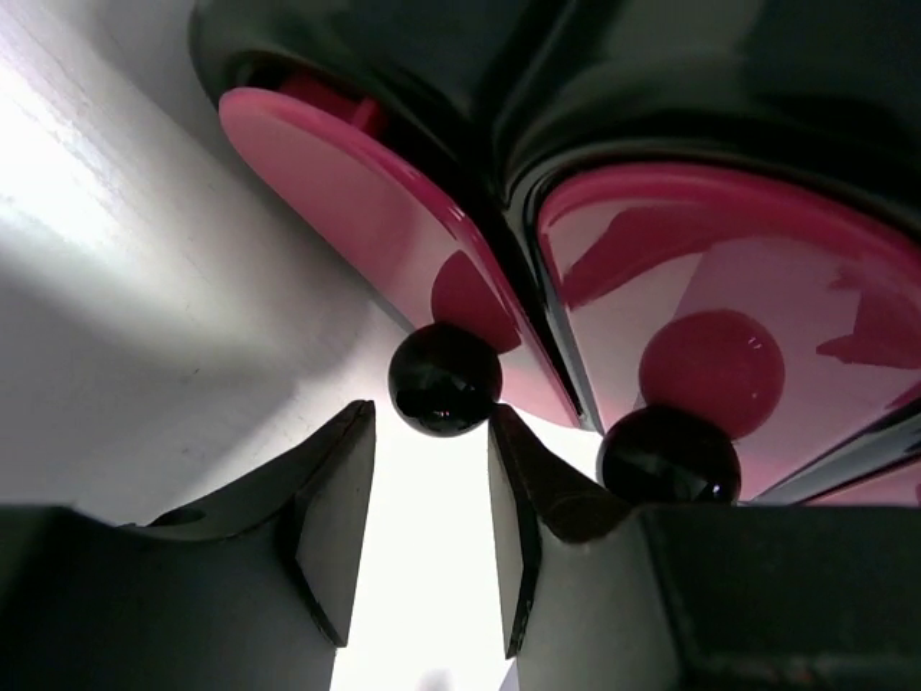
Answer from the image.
Prompt: Tell me the gap between the fingertips and the black knob at (446,373). Report lengths in cm.
Response: 2.0 centimeters

